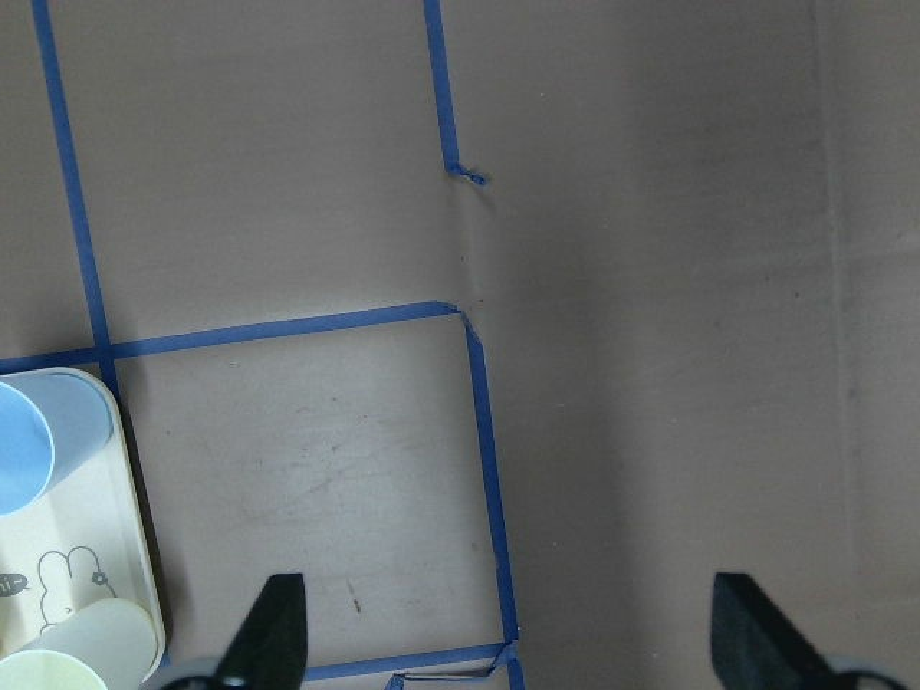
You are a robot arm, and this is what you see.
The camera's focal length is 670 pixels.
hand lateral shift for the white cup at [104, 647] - 8.9 in to the left
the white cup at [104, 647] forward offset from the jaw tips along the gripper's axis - 8.5 in
